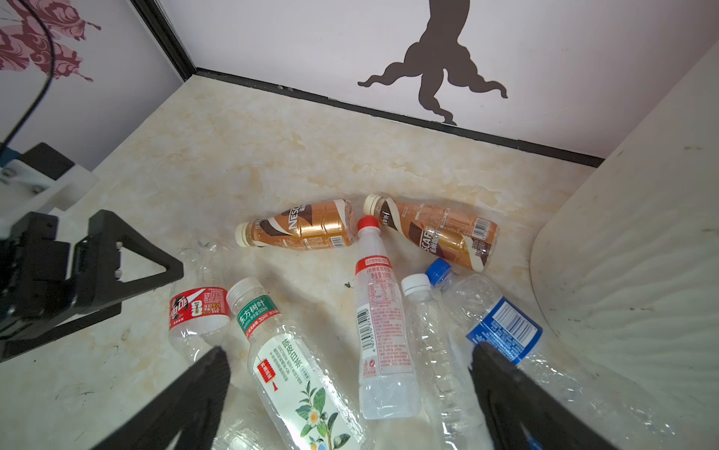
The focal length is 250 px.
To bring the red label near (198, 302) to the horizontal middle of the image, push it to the right.
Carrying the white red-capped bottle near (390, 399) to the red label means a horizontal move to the left in the frame.
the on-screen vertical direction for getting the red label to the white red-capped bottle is down
